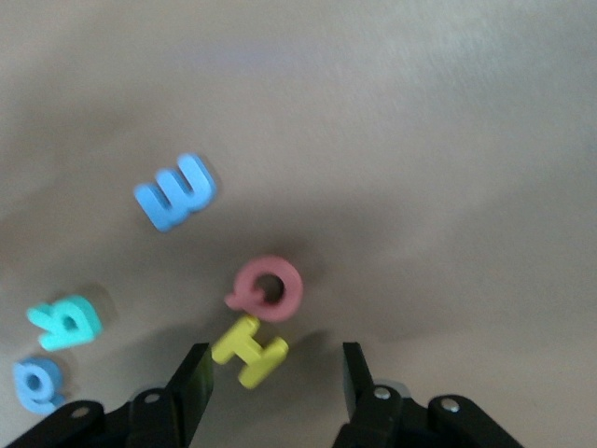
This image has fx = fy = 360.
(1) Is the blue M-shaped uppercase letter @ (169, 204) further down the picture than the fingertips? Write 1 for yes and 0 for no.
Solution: 0
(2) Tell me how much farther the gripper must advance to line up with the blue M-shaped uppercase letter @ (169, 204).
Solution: 2.4 cm
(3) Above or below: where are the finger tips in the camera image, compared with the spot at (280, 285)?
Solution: below
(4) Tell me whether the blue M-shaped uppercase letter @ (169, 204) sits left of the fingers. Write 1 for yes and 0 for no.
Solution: 1
